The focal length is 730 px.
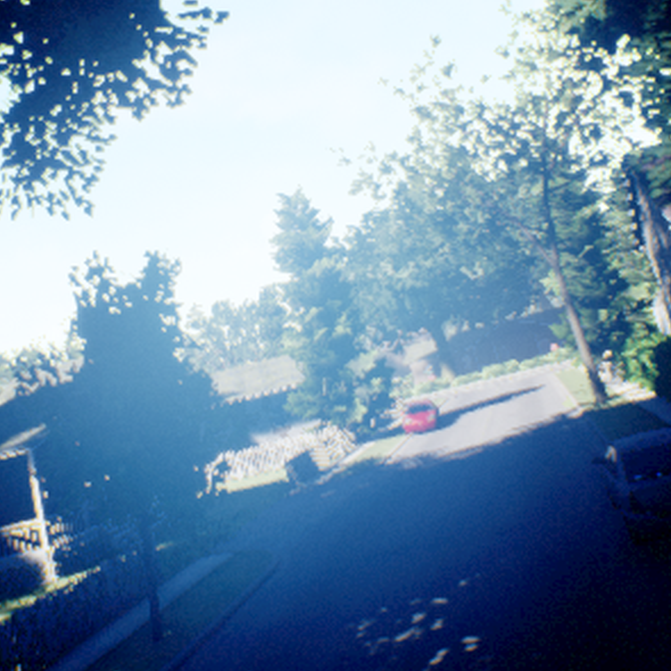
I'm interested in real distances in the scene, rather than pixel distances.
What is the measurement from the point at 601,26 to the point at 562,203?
2177 cm

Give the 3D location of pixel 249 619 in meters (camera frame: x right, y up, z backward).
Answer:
(-1.82, -5.60, -15.57)

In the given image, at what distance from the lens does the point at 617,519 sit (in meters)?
16.4

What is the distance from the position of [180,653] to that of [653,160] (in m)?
33.1

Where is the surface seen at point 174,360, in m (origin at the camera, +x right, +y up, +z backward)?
(-3.58, -0.49, -15.97)

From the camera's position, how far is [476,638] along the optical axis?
11896 mm

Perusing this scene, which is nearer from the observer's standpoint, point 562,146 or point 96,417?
point 96,417

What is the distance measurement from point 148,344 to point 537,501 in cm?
1087

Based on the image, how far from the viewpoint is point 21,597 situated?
934 inches

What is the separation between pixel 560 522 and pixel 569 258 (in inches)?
1473

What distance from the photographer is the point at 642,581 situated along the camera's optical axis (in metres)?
12.7

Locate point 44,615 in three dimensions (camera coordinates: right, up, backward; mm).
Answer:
(-6163, -5769, -15783)

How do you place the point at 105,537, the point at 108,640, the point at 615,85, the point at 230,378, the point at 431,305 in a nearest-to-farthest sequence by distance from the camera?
the point at 108,640
the point at 105,537
the point at 615,85
the point at 230,378
the point at 431,305

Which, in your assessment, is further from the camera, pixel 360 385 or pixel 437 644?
pixel 360 385

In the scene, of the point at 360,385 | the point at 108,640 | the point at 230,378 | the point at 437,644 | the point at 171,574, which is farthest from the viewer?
the point at 230,378

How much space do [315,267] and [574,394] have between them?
638 inches

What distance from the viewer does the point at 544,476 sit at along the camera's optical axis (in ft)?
74.1

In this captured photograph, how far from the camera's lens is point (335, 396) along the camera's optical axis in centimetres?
4509

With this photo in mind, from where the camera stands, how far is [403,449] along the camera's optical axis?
1488 inches

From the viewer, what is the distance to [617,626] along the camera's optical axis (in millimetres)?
11174

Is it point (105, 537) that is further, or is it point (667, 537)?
point (105, 537)

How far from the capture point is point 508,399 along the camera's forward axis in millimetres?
50920

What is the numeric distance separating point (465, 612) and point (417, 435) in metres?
29.6
